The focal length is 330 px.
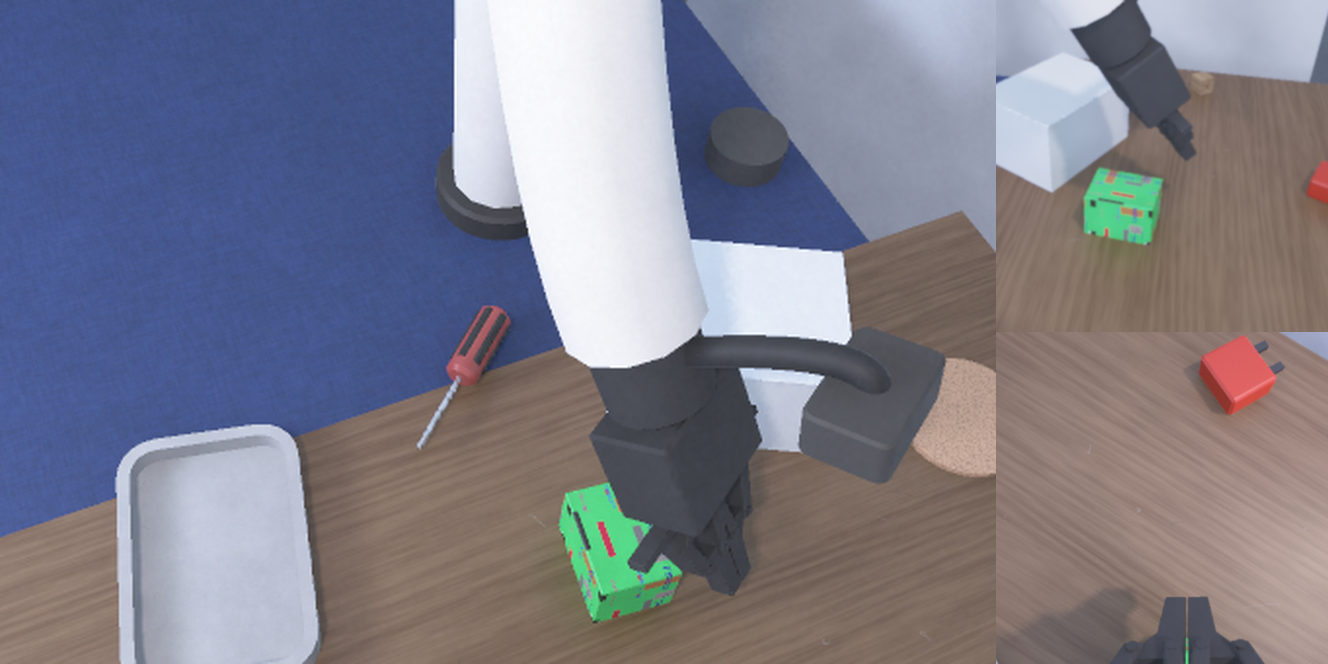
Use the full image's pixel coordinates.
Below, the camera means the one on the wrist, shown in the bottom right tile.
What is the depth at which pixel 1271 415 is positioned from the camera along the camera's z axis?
25.4 cm

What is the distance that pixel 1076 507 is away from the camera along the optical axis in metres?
0.241

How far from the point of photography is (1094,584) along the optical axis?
0.230 m

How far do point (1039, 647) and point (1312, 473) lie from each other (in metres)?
0.227

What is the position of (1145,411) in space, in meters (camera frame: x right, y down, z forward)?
(-0.013, -0.067, 0.256)

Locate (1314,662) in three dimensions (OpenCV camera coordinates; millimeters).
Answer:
(104, 112, 216)

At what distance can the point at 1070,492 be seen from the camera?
0.798ft

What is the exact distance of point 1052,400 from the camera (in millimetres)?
259

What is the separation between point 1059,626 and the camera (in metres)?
0.224

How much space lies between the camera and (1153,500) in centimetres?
24.1

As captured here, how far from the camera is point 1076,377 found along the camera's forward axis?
0.263 m

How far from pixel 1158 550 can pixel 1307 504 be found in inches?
4.61

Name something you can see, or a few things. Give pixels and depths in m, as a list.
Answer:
- charger (1237, 373): 0.236 m
